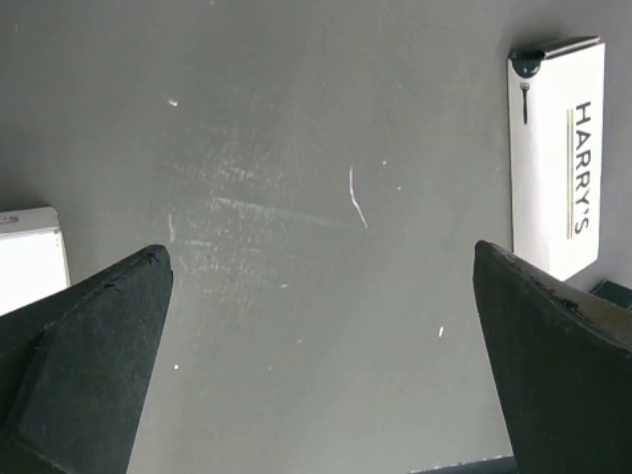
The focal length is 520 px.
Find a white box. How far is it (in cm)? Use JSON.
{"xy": [554, 76], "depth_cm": 32.2}
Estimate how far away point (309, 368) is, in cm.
32.1
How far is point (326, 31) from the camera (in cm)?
27.0
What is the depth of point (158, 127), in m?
0.239
